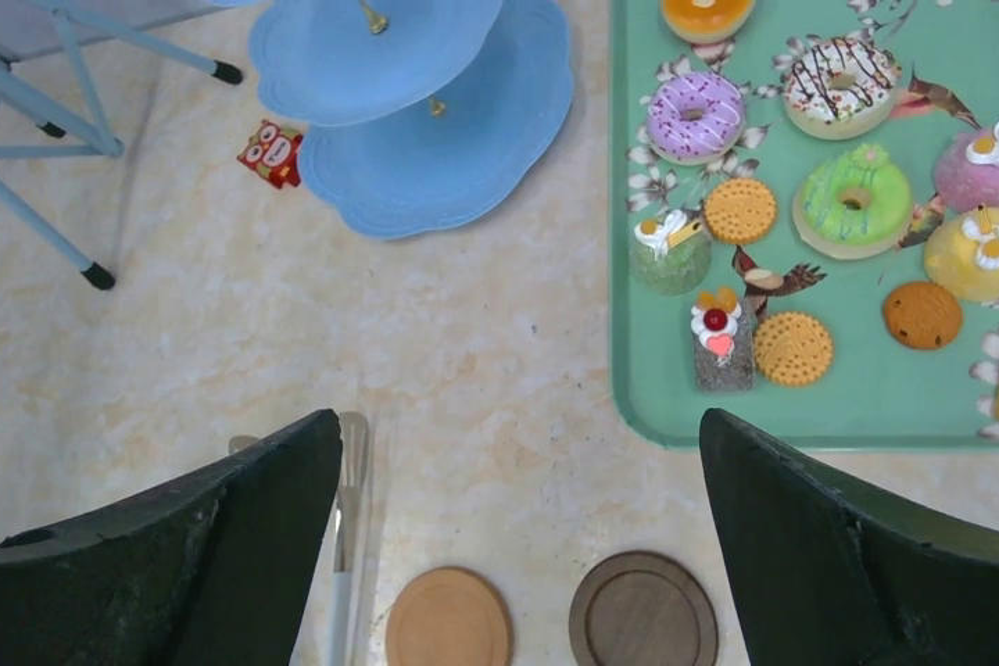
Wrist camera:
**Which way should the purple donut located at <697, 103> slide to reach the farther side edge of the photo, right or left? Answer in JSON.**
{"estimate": "left"}

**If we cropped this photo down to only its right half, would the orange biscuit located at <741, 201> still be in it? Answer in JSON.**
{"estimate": "yes"}

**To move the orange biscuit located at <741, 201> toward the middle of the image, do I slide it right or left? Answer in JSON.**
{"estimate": "left"}

